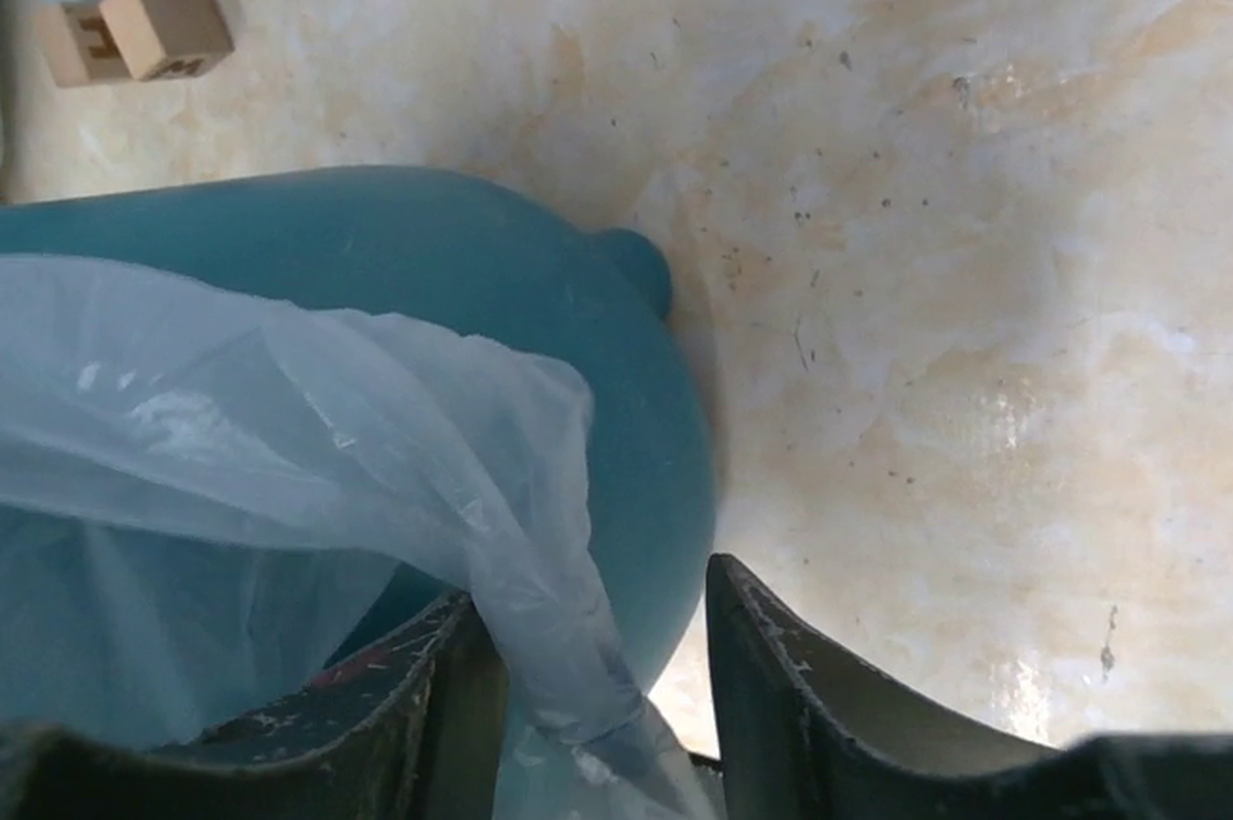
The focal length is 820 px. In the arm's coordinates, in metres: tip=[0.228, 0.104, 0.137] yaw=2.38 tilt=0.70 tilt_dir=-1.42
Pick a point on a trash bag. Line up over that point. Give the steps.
Trash bag: pixel (123, 431)
Going straight down, the gripper lands at: (609, 569)
Offset right in the image ≈ -0.051 m
Offset up in the image ≈ 0.034 m
Image right, in the arm's axes = (cos(yaw), sin(yaw)) = (cos(2.38), sin(2.38)) = (-0.724, 0.690)
Image up, in the arm's axes = (-sin(yaw), cos(yaw)) = (-0.690, -0.724)
Move = offset right × image right + offset up × image up = -0.051 × (-0.724, 0.690) + 0.034 × (-0.690, -0.724) = (0.013, -0.060) m
Goal = tip + move = (0.228, 0.104) + (0.013, -0.060) = (0.241, 0.044) m
Length of the move = √(0.013² + (-0.060)²) = 0.061 m
Lined up before the move (within 0.02 m)? 0.061 ≥ 0.02, so no
